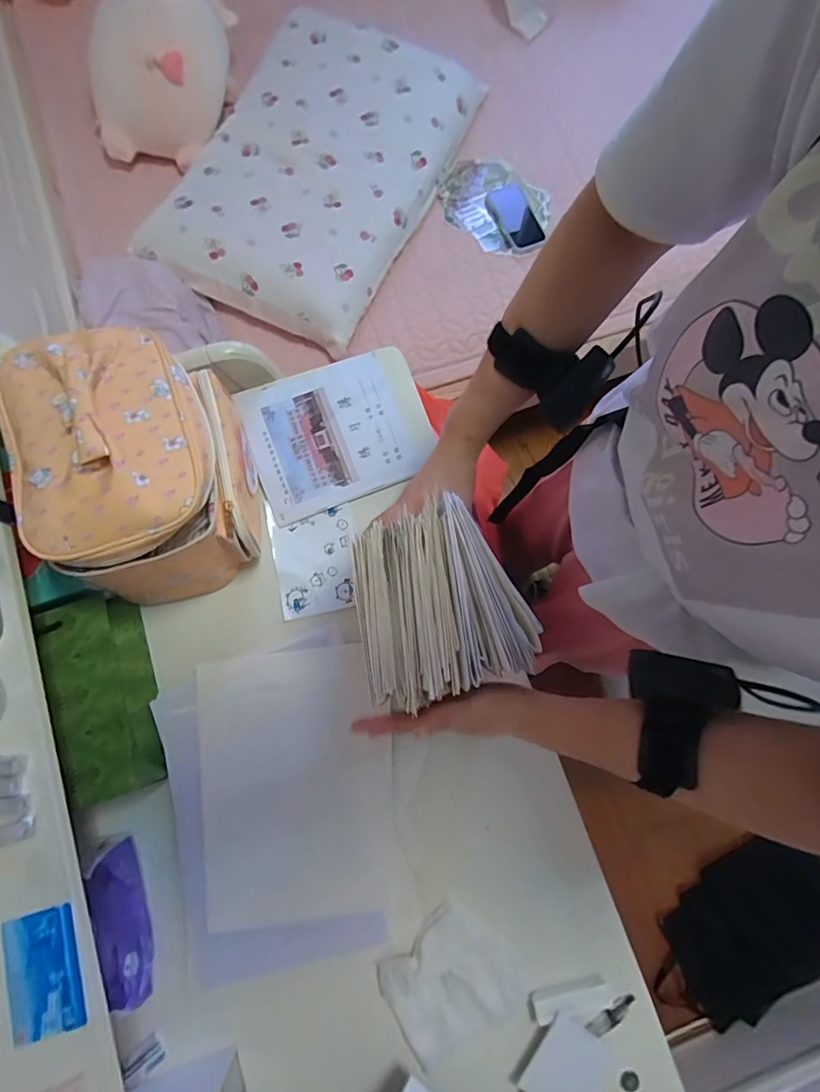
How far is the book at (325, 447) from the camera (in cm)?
60.2
